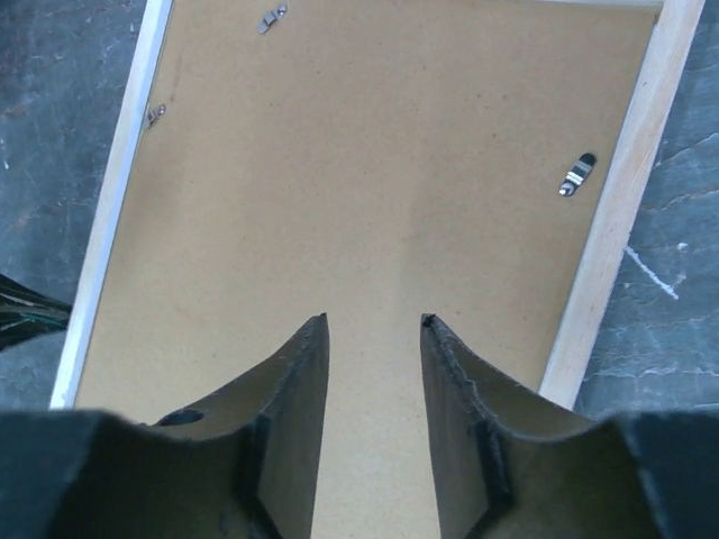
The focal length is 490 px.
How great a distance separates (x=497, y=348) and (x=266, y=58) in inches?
9.15

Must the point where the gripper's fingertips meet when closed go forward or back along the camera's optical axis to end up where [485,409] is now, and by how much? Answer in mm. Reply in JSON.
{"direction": "back", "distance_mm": 73}

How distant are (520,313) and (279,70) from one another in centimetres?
21.3

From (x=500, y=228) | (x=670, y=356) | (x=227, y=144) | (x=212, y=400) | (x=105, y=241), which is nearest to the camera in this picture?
(x=212, y=400)

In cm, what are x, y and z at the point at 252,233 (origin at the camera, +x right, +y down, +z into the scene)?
(-6.9, -2.4, 31.6)

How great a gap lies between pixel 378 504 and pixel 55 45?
1.455 feet

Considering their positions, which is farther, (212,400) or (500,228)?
(500,228)

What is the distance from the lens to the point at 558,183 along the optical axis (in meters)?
0.236

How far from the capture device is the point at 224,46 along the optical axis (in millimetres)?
335

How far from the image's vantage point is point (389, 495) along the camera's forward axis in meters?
0.267

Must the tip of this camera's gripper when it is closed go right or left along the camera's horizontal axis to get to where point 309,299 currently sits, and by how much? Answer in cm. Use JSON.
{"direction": "left", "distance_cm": 3.5}

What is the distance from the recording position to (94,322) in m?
0.376

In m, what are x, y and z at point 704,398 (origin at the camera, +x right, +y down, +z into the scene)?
(0.152, 0.056, 0.205)

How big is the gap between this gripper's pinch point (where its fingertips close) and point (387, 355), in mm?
126

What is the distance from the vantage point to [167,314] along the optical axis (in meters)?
0.345

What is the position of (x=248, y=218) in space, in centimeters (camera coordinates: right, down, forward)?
(-7.1, -3.3, 31.8)

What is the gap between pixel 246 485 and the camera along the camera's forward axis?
0.057 metres

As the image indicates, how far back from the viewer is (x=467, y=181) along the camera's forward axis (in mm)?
256

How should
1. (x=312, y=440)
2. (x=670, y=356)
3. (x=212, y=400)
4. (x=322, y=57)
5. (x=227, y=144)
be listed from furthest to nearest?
(x=227, y=144), (x=322, y=57), (x=670, y=356), (x=312, y=440), (x=212, y=400)

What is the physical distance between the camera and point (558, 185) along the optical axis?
236 mm

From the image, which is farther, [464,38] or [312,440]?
[464,38]

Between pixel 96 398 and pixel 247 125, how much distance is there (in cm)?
23.2

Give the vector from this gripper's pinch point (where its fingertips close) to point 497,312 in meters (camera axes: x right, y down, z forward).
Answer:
(0.066, 0.005, 0.097)

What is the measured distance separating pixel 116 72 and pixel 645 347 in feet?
1.337

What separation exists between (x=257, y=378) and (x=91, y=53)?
0.409 metres

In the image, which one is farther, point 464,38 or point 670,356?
point 464,38

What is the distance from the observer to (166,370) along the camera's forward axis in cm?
34.1
